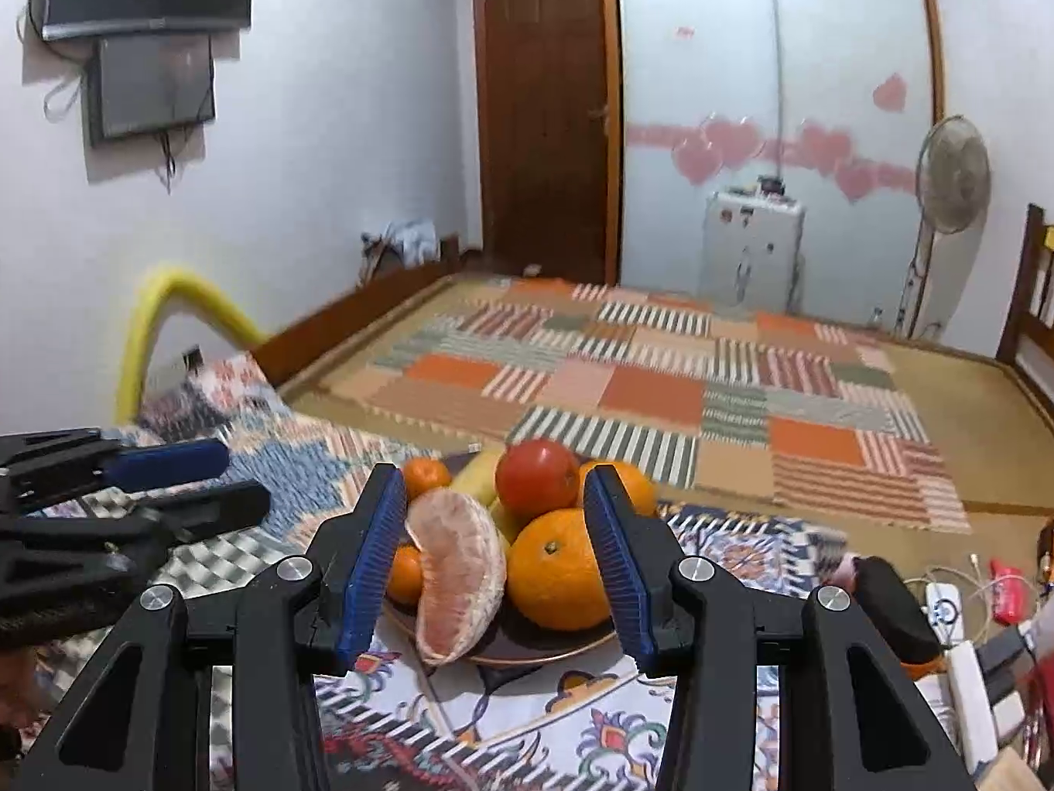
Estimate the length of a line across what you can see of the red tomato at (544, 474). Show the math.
True span ≈ 4.9 cm
Endpoints: (496, 490), (578, 463)
Apparent span = sqrt((578 - 496)^2 + (490 - 463)^2) = 86 px
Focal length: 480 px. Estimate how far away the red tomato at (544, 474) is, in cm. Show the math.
Distance from the camera = focal length * true span / apparent span = 480 * 4.9 / 86 = 27.3 cm
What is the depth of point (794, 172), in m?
1.608
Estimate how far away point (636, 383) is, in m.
0.874
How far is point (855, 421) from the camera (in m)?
0.702
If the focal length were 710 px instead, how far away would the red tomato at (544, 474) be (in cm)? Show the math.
Distance from the camera = focal length * true span / apparent span = 710 * 4.9 / 86 = 40.5 cm
